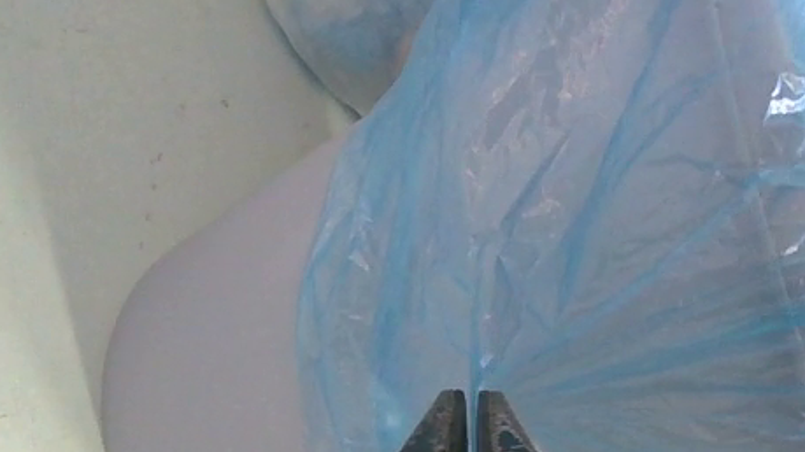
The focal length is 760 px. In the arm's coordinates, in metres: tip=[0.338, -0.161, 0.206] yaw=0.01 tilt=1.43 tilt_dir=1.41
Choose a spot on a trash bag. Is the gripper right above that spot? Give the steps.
Trash bag: pixel (658, 242)
Where the gripper would land: (467, 404)
Offset right in the image ≈ 0.001 m
Offset up in the image ≈ 0.022 m
Image right, in the arm's axes = (cos(yaw), sin(yaw)) = (cos(0.01), sin(0.01)) = (1.000, 0.010)
Image up, in the arm's axes = (-sin(yaw), cos(yaw)) = (-0.010, 1.000)
Move = offset right × image right + offset up × image up = 0.001 × (1.000, 0.010) + 0.022 × (-0.010, 1.000) = (0.001, 0.022) m
Target = tip + move = (0.338, -0.161) + (0.001, 0.022) = (0.339, -0.139) m
Distance to move = √(0.001² + 0.022²) = 0.022 m
Lined up (within 0.02 m)? 0.022 ≥ 0.02, so no
